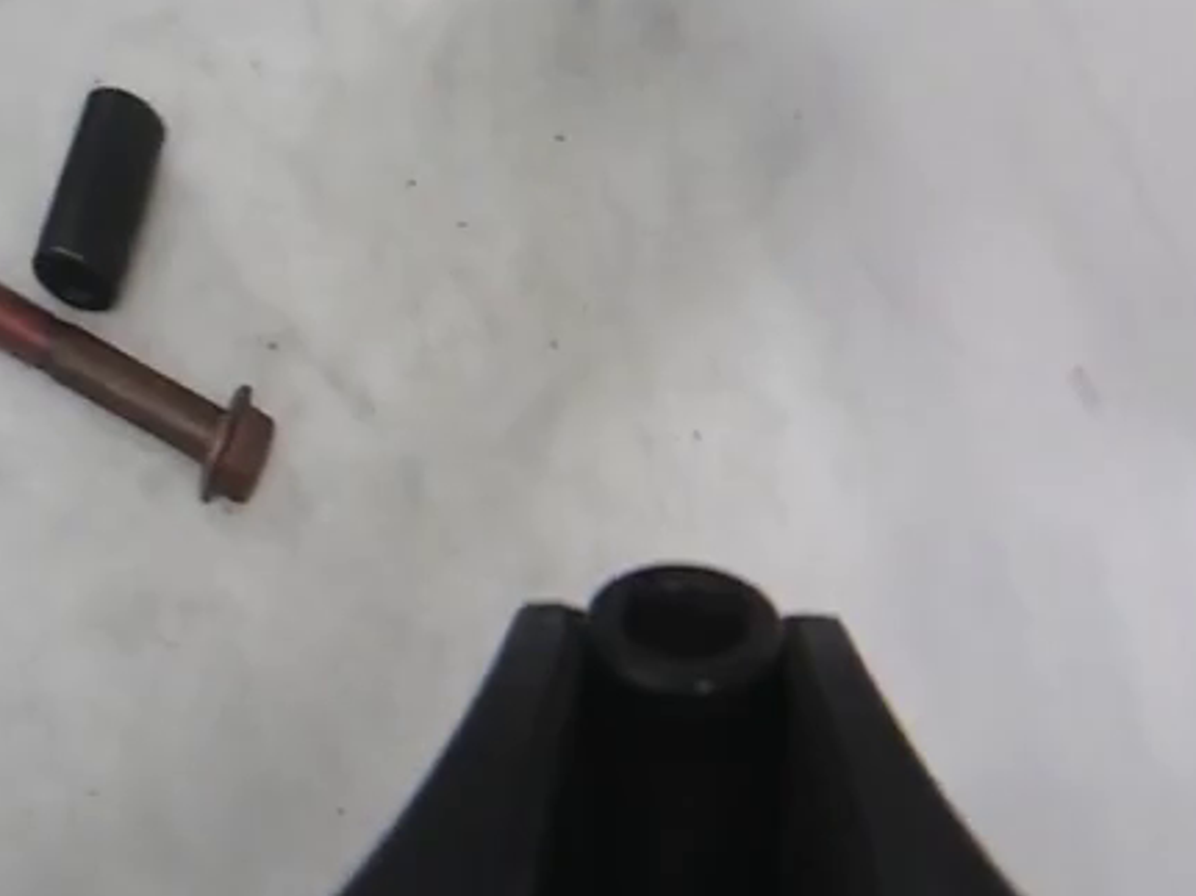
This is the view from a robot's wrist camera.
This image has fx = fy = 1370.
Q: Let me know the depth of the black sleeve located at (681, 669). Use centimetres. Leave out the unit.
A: 10
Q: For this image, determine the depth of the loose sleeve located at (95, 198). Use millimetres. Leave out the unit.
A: 257
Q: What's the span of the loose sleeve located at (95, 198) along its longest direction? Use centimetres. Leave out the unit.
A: 4
